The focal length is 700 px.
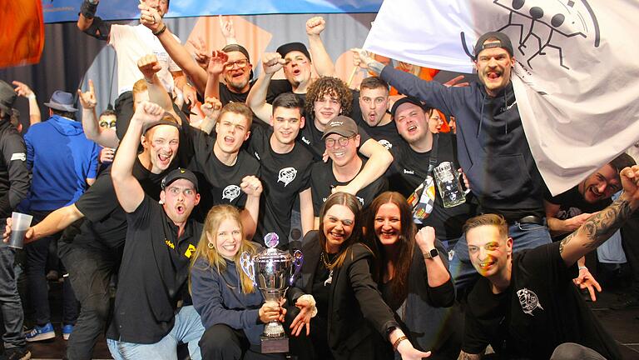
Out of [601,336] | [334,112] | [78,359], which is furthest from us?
[334,112]

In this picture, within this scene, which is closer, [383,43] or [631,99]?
[631,99]

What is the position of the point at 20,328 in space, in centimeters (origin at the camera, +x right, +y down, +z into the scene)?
(-221, 109, 513)

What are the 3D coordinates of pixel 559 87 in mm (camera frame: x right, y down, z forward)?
(1584, -612, 4590)

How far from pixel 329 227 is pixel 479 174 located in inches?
44.0

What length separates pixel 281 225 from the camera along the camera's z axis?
203 inches

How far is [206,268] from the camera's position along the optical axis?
4375 millimetres

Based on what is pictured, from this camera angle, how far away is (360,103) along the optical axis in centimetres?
539

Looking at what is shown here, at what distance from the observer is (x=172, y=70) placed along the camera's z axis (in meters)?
6.84

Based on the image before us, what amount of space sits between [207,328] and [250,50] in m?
4.35

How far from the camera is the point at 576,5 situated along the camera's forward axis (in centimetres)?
456

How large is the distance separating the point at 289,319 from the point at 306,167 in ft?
3.93

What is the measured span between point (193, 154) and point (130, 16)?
3.31m

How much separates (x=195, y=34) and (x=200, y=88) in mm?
2173

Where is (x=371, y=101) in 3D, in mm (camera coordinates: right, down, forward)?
(396, -599, 5301)

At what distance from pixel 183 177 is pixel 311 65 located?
224 cm

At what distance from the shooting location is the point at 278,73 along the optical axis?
6.68 m

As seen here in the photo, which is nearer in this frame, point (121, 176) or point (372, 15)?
point (121, 176)

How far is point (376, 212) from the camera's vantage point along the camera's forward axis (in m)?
4.46

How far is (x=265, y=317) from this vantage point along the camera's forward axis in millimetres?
4133

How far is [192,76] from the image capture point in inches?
229

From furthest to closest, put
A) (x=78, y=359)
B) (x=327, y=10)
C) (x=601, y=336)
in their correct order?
(x=327, y=10), (x=78, y=359), (x=601, y=336)

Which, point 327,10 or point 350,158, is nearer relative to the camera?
point 350,158
